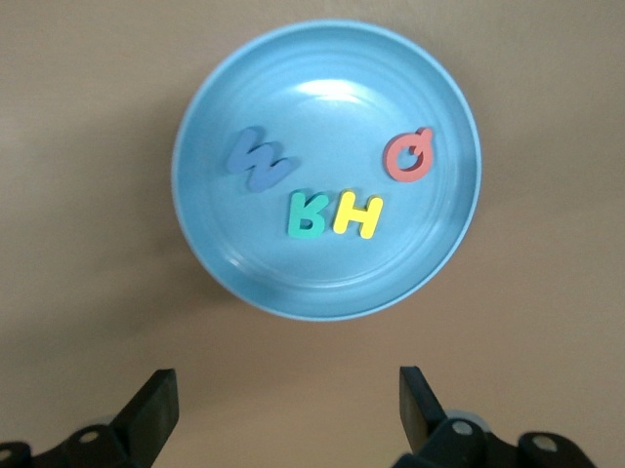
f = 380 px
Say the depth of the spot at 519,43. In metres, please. 0.238
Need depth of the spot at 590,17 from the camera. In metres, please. 0.235
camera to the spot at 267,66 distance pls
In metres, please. 0.224
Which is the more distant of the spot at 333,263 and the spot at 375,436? spot at 375,436
